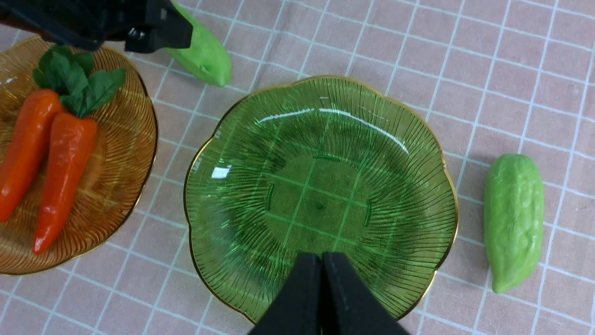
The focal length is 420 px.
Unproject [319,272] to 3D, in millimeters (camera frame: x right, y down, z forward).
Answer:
(3, 23, 101)

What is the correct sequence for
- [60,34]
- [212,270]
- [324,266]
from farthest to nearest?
[212,270]
[60,34]
[324,266]

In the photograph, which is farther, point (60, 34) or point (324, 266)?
point (60, 34)

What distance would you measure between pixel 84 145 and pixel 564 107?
1.606 feet

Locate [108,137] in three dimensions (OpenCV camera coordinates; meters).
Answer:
(-0.211, -0.040, 0.453)

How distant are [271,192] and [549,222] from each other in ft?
0.894

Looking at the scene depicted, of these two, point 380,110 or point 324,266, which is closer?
point 324,266

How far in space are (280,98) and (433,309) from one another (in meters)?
0.248

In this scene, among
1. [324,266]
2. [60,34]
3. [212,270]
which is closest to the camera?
[324,266]

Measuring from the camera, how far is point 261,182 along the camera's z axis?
432 millimetres

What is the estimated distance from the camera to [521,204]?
369mm

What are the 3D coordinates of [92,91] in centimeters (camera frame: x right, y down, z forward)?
(-21.9, -8.6, 43.5)

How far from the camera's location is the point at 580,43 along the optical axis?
0.455 m

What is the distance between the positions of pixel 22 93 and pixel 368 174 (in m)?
0.391

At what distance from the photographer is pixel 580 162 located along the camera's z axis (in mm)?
422

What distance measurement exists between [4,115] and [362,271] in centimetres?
42.4

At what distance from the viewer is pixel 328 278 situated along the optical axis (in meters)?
0.098

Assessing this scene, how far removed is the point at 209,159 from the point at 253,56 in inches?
5.49

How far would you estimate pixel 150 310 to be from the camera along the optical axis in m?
0.411

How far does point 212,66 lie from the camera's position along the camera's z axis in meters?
0.432

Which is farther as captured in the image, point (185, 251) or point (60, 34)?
point (185, 251)

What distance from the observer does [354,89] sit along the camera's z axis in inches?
16.23

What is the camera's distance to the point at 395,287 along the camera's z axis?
38.4cm
